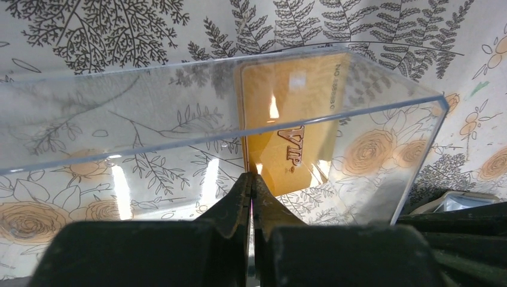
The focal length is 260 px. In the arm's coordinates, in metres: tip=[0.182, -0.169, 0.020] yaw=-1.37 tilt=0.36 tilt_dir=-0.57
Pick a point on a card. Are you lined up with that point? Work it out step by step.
Card: pixel (287, 119)
Where the gripper would land: (246, 165)
Error right in the picture ~ 0.023 m
Error up in the picture ~ 0.032 m
Picture right, in the arm's axes = (cos(yaw), sin(yaw)) = (cos(-1.37), sin(-1.37)) = (0.199, -0.980)
Picture up, in the arm's axes = (-sin(yaw), cos(yaw)) = (0.980, 0.199)
Move = error right * picture right + error up * picture up = 0.023 * (0.199, -0.980) + 0.032 * (0.980, 0.199) = (0.036, -0.016) m
Target = tip + move = (0.182, -0.169) + (0.036, -0.016) = (0.218, -0.185) m
Length of the move = sqrt(0.036**2 + (-0.016)**2) = 0.039 m
Lined up (within 0.02 m)? 0.039 >= 0.02, so no
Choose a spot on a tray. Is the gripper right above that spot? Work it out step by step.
Tray: pixel (149, 119)
Where the gripper would land: (246, 165)
Error right in the picture ~ -0.048 m
Error up in the picture ~ 0.038 m
Picture right, in the arm's axes = (cos(yaw), sin(yaw)) = (cos(-1.37), sin(-1.37)) = (0.199, -0.980)
Picture up, in the arm's axes = (-sin(yaw), cos(yaw)) = (0.980, 0.199)
Move = error right * picture right + error up * picture up = -0.048 * (0.199, -0.980) + 0.038 * (0.980, 0.199) = (0.028, 0.055) m
Target = tip + move = (0.182, -0.169) + (0.028, 0.055) = (0.210, -0.114) m
Length of the move = sqrt(0.028**2 + 0.055**2) = 0.062 m
Lined up (within 0.02 m)? 0.062 >= 0.02, so no
